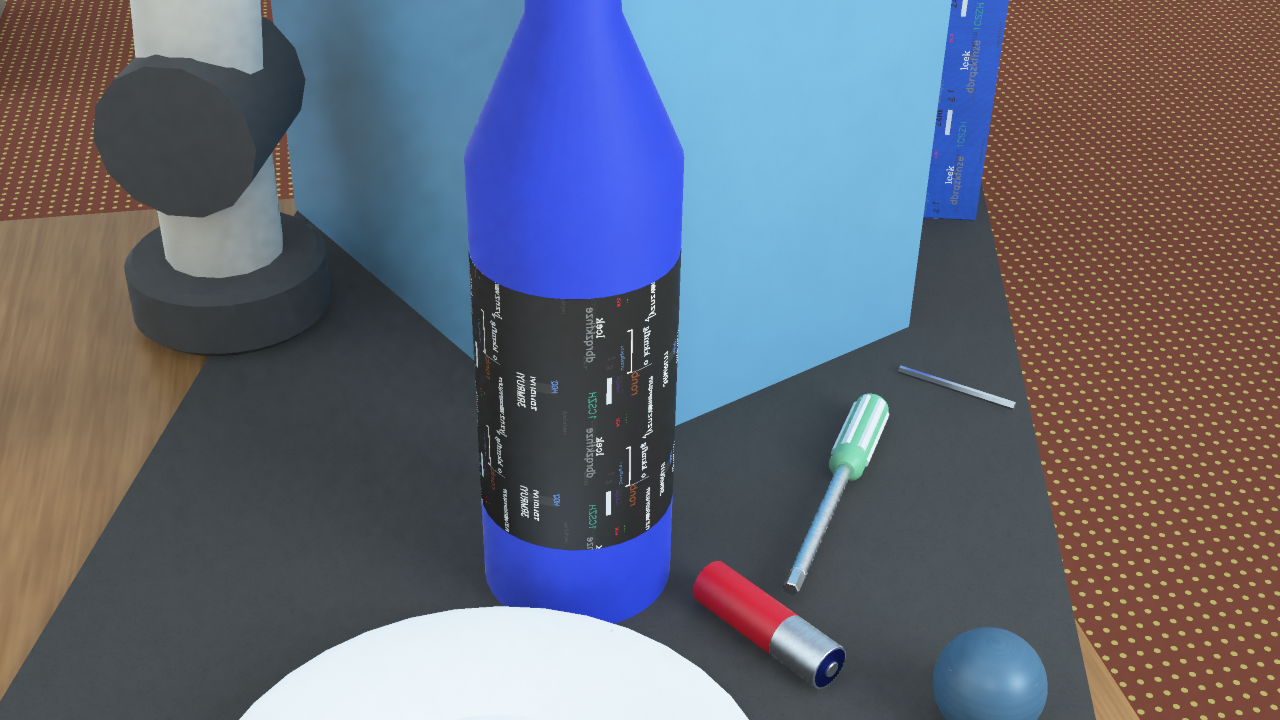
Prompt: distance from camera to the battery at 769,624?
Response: About 58.0 cm

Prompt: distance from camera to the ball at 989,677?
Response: About 53.1 cm

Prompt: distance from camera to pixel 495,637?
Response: About 57.4 cm

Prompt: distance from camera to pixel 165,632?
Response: About 59.4 cm

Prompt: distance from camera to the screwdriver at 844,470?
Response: About 66.9 cm

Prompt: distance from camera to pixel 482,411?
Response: About 56.9 cm

